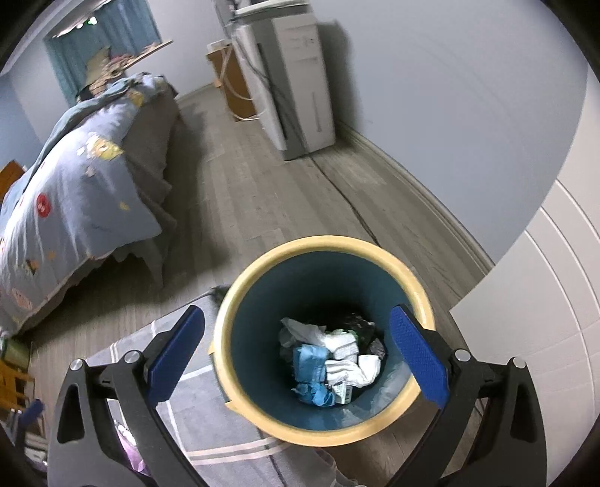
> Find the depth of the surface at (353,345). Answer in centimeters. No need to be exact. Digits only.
34
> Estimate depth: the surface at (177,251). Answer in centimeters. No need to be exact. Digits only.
73
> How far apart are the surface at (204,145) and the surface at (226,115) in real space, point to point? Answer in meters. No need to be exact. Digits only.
0.41
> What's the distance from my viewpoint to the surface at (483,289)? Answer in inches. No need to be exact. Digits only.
12
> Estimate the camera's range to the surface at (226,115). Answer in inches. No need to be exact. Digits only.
55
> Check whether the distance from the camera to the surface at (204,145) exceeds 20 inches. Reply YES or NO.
YES.
